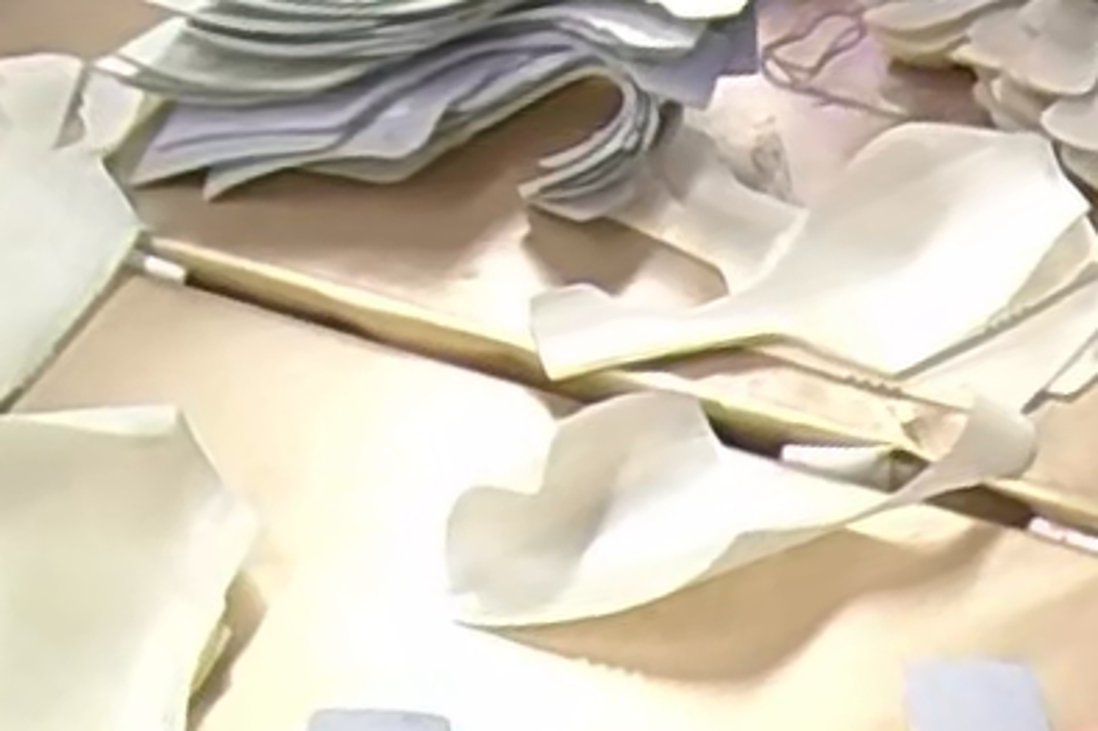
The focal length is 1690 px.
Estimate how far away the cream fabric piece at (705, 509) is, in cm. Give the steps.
Endpoints: (452, 617), (1025, 416)
Real size ≈ 16.9 cm
Size in the image = √((1025 − 452)² + (617 − 416)²) = 607 px
Depth = focal length × real size ÷ size in the image = 1690 × 16.9 ÷ 607 = 47.1 cm
